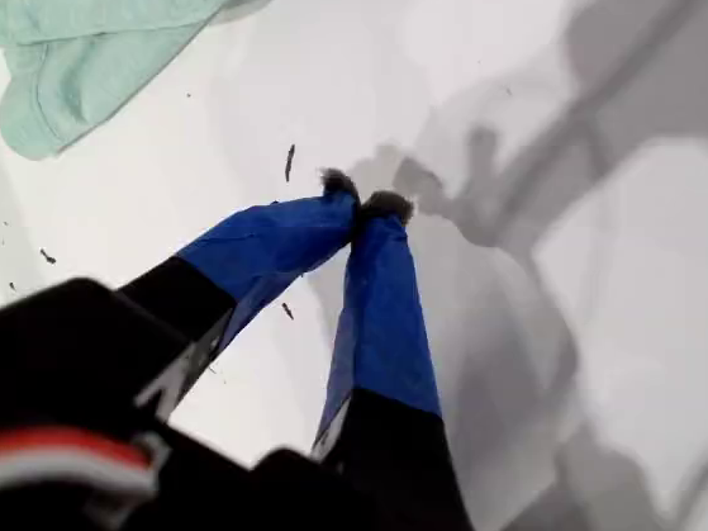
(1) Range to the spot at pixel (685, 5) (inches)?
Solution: About 5.5 inches.
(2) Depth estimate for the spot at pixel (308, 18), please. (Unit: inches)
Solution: About 7.5 inches.
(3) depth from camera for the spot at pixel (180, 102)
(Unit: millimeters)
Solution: 223 millimeters.
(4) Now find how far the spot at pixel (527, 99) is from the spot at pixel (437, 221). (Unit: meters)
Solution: Straight line: 0.041 meters.
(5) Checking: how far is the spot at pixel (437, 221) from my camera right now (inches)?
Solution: The camera is 7.1 inches from the spot at pixel (437, 221).
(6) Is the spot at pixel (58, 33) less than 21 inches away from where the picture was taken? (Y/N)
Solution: Y
